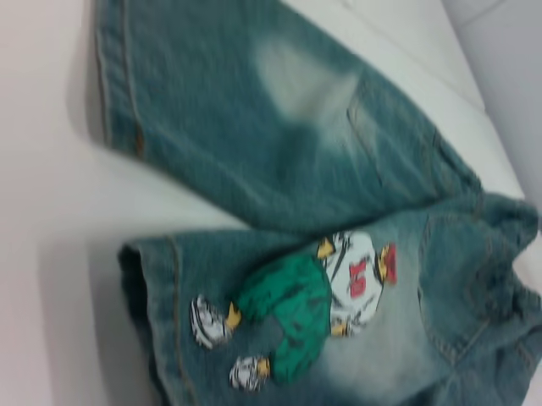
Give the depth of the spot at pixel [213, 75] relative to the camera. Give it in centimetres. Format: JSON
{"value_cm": 30.5}

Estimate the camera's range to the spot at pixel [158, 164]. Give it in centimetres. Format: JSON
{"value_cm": 24.0}

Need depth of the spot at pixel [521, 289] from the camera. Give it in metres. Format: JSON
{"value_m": 0.536}

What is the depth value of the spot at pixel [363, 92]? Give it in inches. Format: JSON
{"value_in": 18.4}

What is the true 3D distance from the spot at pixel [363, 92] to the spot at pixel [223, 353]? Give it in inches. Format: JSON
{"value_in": 12.4}

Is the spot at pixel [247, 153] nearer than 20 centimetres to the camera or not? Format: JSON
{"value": false}

